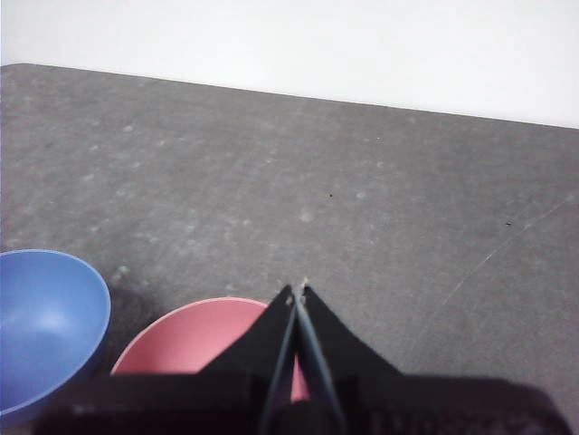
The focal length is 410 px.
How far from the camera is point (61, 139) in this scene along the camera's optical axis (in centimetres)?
65.8

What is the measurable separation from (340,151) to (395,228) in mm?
186

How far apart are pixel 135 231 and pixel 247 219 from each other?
136 millimetres

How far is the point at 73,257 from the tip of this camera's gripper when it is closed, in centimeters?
29.9

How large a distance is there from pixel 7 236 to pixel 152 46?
0.479 m

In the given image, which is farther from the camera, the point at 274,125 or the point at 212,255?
the point at 274,125

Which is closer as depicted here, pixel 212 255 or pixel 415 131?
pixel 212 255

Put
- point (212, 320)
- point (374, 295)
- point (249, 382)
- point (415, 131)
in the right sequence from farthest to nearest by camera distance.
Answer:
point (415, 131)
point (374, 295)
point (212, 320)
point (249, 382)

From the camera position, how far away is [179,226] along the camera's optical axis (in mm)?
507

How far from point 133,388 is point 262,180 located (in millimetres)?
531

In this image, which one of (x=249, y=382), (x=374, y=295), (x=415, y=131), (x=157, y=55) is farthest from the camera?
(x=157, y=55)

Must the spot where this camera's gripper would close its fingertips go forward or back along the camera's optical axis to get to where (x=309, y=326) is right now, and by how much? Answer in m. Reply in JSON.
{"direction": "back", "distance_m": 0.035}

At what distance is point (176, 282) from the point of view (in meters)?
0.440

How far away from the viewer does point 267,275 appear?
449 mm

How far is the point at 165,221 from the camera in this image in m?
0.512

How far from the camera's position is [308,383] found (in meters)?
0.103

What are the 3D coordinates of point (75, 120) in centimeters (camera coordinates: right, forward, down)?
(-38.0, 70.5, -16.5)

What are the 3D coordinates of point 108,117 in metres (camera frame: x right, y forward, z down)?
(-0.329, 0.715, -0.173)

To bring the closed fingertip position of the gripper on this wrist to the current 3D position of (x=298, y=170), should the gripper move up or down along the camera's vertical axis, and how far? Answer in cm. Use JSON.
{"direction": "up", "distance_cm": 9.3}

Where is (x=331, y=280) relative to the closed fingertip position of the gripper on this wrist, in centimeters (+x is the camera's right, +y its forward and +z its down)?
(3.8, 31.0, 4.4)

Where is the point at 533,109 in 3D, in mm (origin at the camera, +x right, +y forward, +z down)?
(406, 703, -184)

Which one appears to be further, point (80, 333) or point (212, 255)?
point (212, 255)

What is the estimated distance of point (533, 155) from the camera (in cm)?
63.2

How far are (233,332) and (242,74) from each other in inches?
23.05

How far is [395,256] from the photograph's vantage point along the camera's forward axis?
18.50 inches

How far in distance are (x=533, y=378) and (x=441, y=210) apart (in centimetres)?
22.9

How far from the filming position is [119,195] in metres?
0.551
